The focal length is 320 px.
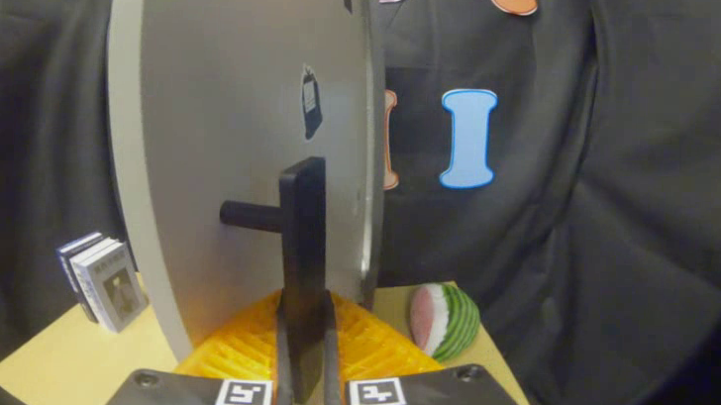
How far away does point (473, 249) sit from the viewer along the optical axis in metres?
0.972

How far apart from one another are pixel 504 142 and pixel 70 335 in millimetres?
1326

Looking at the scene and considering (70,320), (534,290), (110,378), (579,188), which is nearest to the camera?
(110,378)

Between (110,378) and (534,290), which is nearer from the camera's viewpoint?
(110,378)

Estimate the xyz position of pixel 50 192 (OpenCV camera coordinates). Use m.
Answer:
(-0.908, 0.005, 0.635)

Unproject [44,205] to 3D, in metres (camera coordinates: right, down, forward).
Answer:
(-0.912, 0.051, 0.614)

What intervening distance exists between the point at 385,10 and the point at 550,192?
2.509 ft

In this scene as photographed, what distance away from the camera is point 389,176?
2.910 feet

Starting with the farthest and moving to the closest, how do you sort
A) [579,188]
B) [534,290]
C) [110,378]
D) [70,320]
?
[534,290]
[579,188]
[70,320]
[110,378]

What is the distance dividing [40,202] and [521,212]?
1.445 metres

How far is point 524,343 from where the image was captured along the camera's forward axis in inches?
42.76

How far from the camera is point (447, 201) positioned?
91.0 cm

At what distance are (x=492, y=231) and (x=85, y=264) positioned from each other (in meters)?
1.082

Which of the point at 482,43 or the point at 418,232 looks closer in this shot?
the point at 482,43

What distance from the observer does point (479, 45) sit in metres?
0.729

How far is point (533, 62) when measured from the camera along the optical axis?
2.408 ft

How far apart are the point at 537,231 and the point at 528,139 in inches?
13.44

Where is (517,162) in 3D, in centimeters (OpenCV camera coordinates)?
(45.4, -11.4, 84.9)

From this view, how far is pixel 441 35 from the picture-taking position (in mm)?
727

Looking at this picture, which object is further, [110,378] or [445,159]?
[445,159]

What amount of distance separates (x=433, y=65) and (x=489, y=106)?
19.7 cm

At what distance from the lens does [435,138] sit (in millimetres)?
839

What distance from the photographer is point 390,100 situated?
0.803 meters
